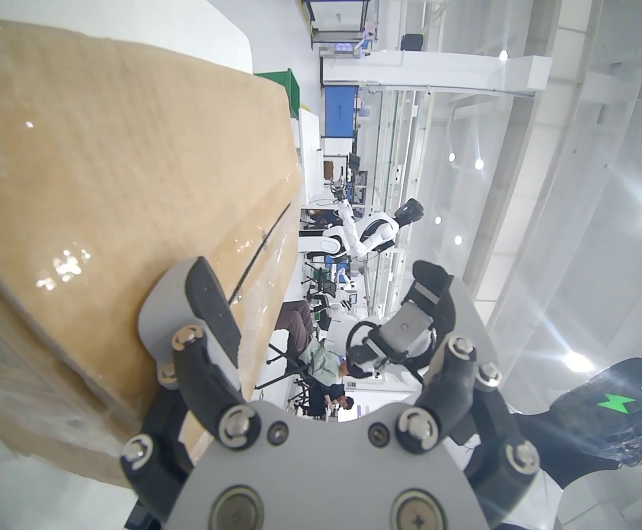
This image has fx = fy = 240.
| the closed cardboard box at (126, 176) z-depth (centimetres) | 8 |
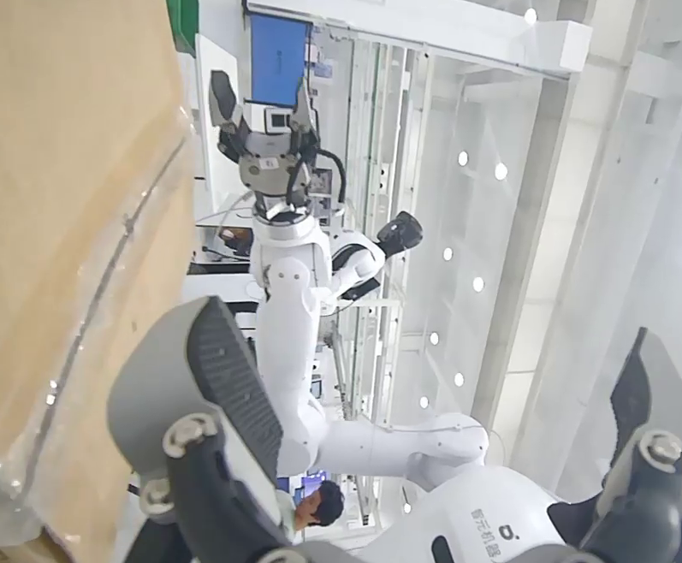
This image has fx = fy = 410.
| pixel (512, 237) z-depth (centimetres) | 576 |
